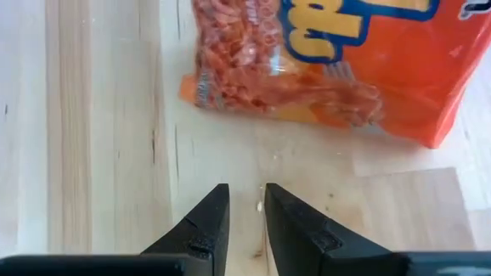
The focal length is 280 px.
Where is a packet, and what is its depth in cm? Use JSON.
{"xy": [346, 64], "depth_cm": 9.5}
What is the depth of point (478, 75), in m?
0.129
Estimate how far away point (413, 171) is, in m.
0.126
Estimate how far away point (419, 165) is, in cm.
12.6
